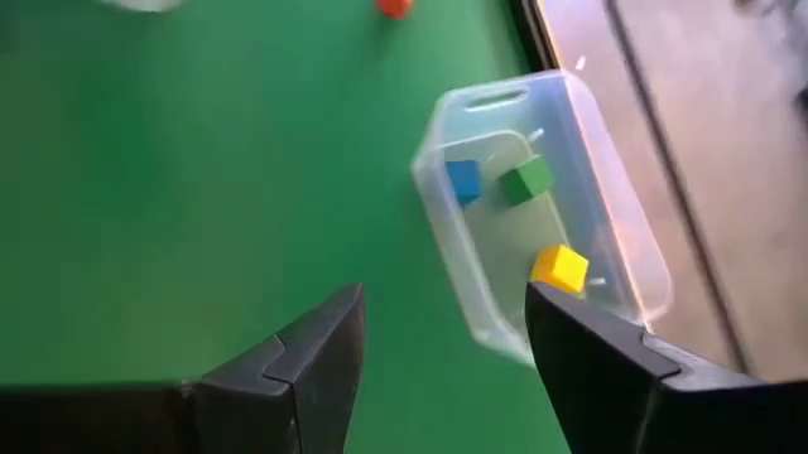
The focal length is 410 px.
If grasping right here misses the small yellow cube at column 559, row 267, should the retry be further to the right or left in the camera view?
A. right B. left
Answer: A
In image coordinates where y increases downward, which object has the bigger y value: the small yellow cube at column 559, row 267 or the small blue cube at column 463, row 180?
A. the small blue cube B. the small yellow cube
Answer: B
Would a small pan to the right move the small green cube at column 530, row 179 closer to the edge of the picture?
A. yes B. no
Answer: B
Once the picture is rotated 180 degrees, which would have the smaller top-origin y pixel value, the small blue cube at column 463, row 180 or the small yellow cube at column 559, row 267?
A. the small blue cube B. the small yellow cube
Answer: B
